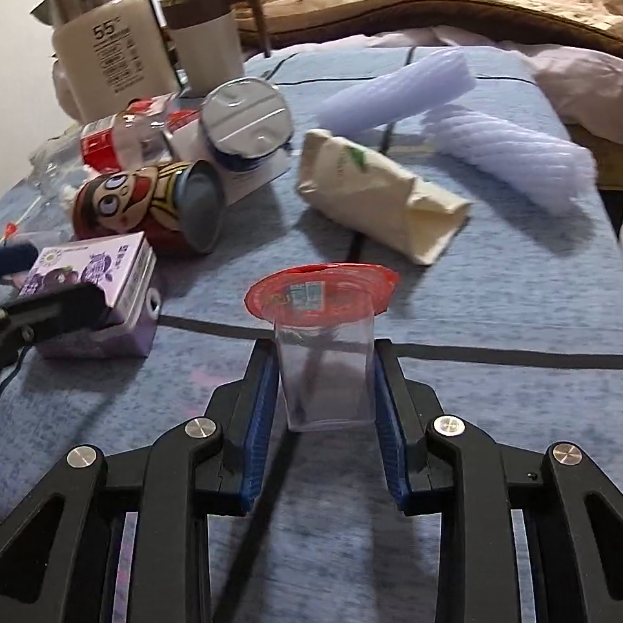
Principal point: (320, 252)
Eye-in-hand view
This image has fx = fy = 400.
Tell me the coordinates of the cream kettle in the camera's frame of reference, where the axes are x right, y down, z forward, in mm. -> (-248, -249, 371)
